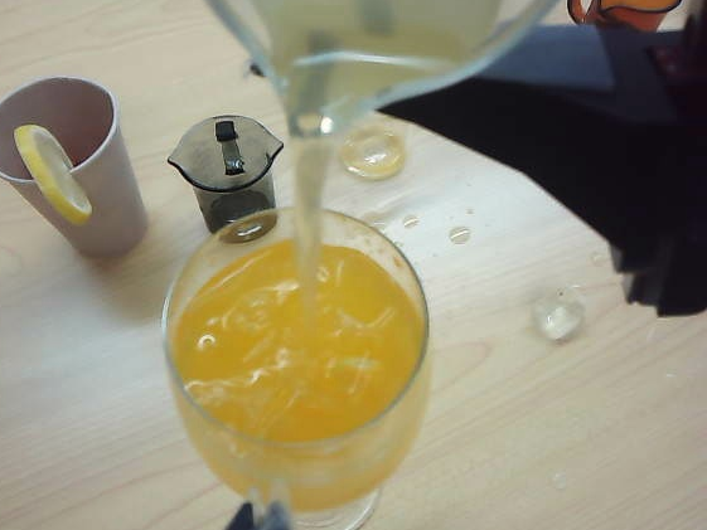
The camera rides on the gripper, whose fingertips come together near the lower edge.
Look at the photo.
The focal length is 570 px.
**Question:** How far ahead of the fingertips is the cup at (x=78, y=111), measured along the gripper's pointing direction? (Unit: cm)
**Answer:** 28.7 centimetres from the fingertips.

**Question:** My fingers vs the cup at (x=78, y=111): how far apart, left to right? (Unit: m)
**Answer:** Probably 0.134 metres to the left.

